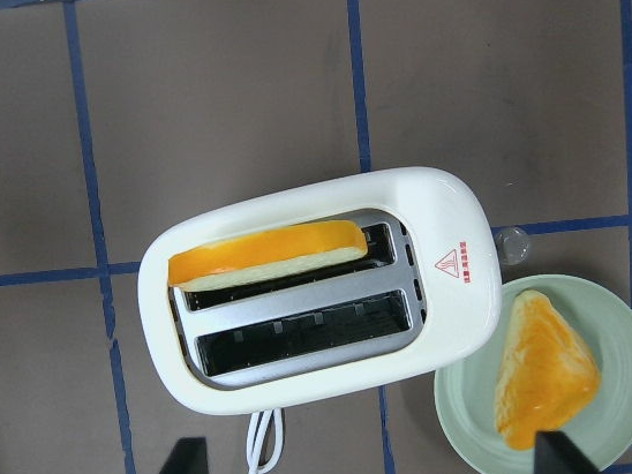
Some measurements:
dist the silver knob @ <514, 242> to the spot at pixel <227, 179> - 25.4 centimeters.
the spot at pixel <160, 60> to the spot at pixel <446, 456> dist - 44.4 centimeters.
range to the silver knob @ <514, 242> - 34.0 centimeters.
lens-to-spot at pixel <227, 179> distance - 47.7 centimeters.
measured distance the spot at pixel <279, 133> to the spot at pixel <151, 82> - 11.9 centimeters.
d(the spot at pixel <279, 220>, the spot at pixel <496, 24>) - 28.9 centimeters.
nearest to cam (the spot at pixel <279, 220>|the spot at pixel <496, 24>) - The spot at pixel <279, 220>.
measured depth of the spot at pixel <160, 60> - 46.8 centimeters.
